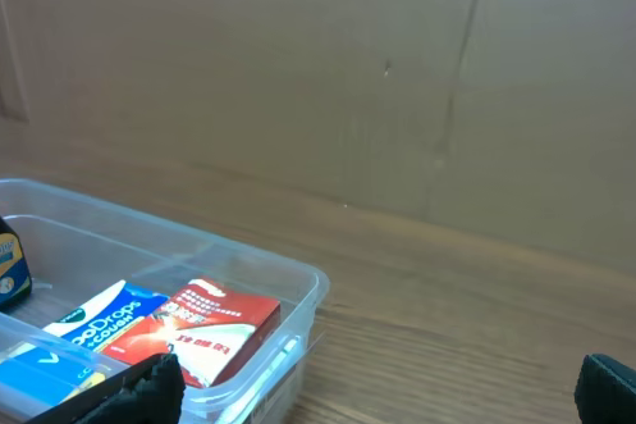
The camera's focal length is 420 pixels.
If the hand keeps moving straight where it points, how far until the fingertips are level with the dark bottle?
Roughly 0.223 m
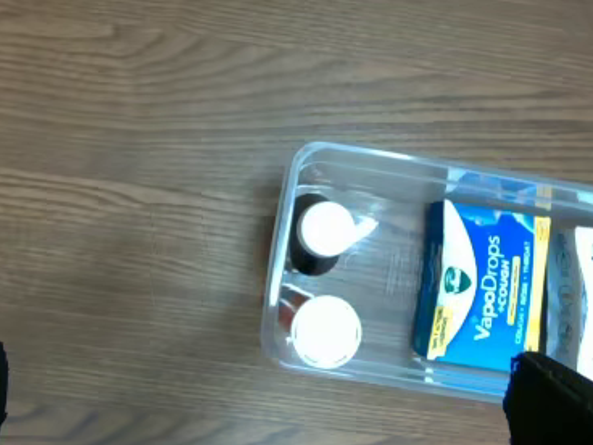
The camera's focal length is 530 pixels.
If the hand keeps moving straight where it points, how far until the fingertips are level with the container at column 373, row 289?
Roughly 0.250 m
